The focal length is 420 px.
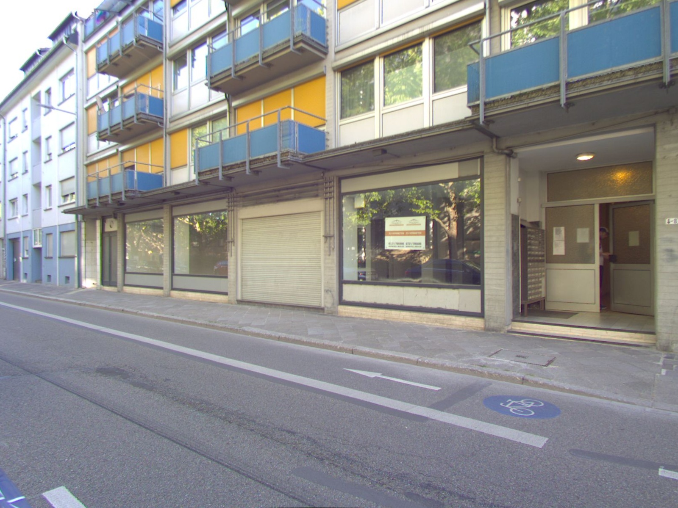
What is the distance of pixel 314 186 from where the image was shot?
36.0 ft

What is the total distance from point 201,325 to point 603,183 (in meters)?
9.38

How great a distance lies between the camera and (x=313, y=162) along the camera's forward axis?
383 inches

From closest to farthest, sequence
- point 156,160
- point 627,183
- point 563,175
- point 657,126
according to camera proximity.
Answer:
point 657,126, point 627,183, point 563,175, point 156,160

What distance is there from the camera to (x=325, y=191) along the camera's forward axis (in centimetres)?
1050

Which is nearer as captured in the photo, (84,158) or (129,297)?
(129,297)

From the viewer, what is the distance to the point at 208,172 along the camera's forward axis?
37.8 feet

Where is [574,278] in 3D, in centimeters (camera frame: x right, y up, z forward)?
(511, -52, 948)

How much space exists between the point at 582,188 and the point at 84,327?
11.8 m

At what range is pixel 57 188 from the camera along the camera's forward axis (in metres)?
22.9

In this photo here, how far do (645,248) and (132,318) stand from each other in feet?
40.7

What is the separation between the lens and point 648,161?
8.71 meters

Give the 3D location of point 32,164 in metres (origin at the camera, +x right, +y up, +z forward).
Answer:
(-19.84, 5.64, 26.32)

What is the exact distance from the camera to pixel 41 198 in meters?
24.7

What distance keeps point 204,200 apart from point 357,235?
19.7ft

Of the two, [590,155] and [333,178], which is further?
[333,178]

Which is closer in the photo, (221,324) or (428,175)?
(428,175)

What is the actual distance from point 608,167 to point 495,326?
4.21 m

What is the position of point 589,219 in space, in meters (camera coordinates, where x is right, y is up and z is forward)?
(5.31, 0.70, 9.29)

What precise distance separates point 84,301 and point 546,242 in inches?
605

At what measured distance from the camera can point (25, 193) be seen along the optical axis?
88.3 feet

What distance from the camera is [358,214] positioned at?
11.0 metres

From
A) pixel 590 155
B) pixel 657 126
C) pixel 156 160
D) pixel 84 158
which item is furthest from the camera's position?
pixel 84 158
